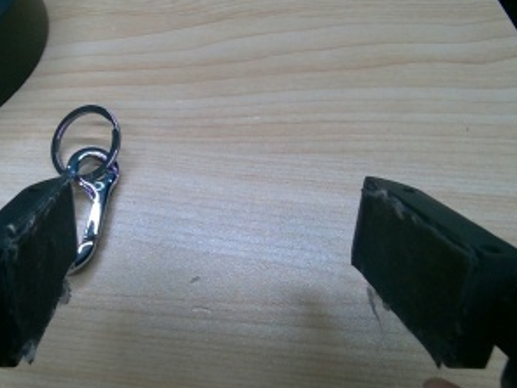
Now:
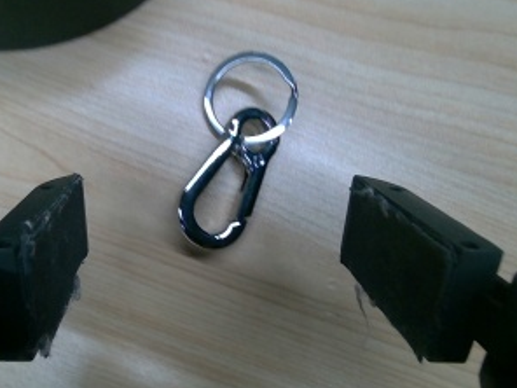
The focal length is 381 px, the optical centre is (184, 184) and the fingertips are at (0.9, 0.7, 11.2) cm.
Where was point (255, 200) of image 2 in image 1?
[104, 221]
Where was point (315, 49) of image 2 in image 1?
[146, 100]
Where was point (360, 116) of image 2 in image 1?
[193, 135]
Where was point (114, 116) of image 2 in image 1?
out of view
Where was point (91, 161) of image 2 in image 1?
out of view
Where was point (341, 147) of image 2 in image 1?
[181, 163]
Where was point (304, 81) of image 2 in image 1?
[139, 123]
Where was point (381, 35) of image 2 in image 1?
[199, 77]
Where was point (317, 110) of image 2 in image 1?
[153, 141]
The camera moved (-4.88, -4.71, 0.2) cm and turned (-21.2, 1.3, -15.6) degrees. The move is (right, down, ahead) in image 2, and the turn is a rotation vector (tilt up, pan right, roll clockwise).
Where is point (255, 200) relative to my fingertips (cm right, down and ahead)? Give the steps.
Same point in image 1: (104, 221)
Lens distortion: small
Corrected for the turn = (104, 221) rotated by (21.2, -1.3, 15.6) degrees = (104, 53)
Shift in x = 104 − 255 = -151 px
Pixels from centre = 104 − 184 = -80 px
Depth = (focal length × move right − pixels from centre × move ahead) ÷ shift = (381 × (-4.88) − (-80) × 0.2) ÷ (-151) = (-1859.28 − (-16)) ÷ (-151) = -1843.28 ÷ (-151) = 12.2 cm
Right of the camera = (x − centre x) × depth ÷ focal length = (255 − 184) × 12.2 ÷ 381 = 2.3 cm
Down from the camera = (y − centre y) × depth ÷ focal length = (200 − 184) × 12.2 ÷ 381 = 0.5 cm
From the fingertips = (right, down, depth) − fingertips = (2.3, 0.5, 12.2) − (0.9, 0.7, 11.2) = (1.4, -0.2, 1.0) cm
Between the fingers? maybe
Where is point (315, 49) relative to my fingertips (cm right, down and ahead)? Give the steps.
Same point in image 1: (146, 100)
Lens distortion: small
Corrected for the turn = (146, 100) rotated by (21.2, -1.3, 15.6) degrees = (180, -78)
Shift in x = 180 − 315 = -135 px
Pixels from centre = 180 − 184 = -4 px
Depth = (focal length × move right − pixels from centre × move ahead) ÷ shift = (381 × (-4.88) − (-4) × 0.2) ÷ (-135) = (-1859.28 − (-0.8)) ÷ (-135) = -1858.48 ÷ (-135) = 13.8 cm
Right of the camera = (x − centre x) × depth ÷ focal length = (315 − 184) × 13.8 ÷ 381 = 4.7 cm
Down from the camera = (y − centre y) × depth ÷ focal length = (49 − 184) × 13.8 ÷ 381 = -4.9 cm
From the fingertips = (right, down, depth) − fingertips = (4.7, -4.9, 13.8) − (0.9, 0.7, 11.2) = (3.8, -5.6, 2.6) cm
Between the fingers? no
